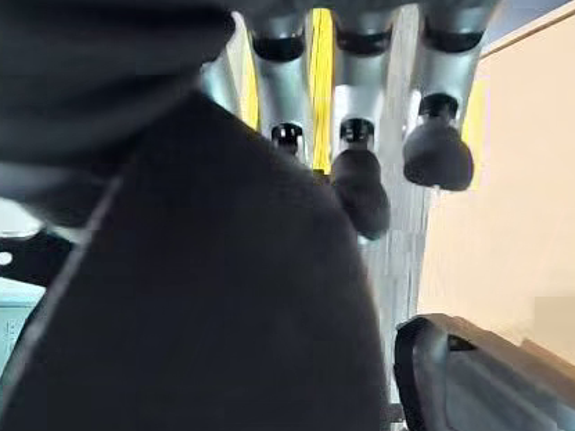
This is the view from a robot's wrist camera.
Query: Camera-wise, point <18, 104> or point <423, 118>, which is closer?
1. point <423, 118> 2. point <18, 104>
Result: 2
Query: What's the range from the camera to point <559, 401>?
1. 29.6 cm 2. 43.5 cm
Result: 1
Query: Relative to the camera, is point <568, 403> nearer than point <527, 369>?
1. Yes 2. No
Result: 1
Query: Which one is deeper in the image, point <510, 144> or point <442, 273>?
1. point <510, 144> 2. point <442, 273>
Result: 2
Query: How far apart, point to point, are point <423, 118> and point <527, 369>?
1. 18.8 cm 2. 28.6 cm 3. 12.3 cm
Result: 2
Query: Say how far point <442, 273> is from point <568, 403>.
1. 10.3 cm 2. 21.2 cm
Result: 2
